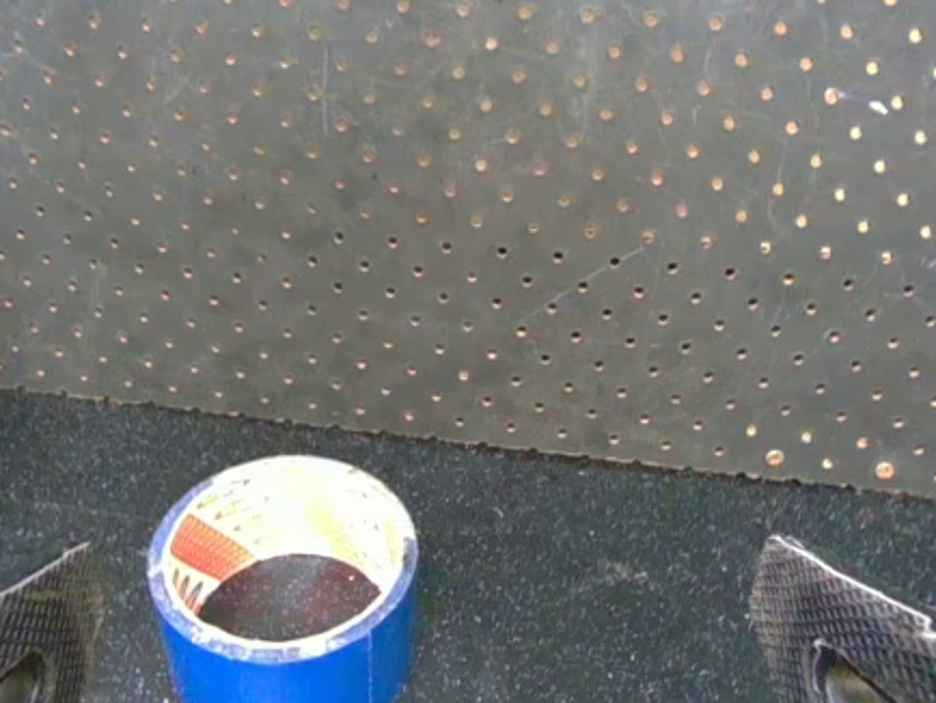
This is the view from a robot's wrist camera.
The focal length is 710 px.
Where along the depth axis is the tape roll near 283,585, counting from the camera (cm)? Just the number.
28.5

To get the tool pointing straight at the tape roll near 283,585, which way do I go and by how much (cm)? Just the number. Positive means right and up.
-6.2, -15.0

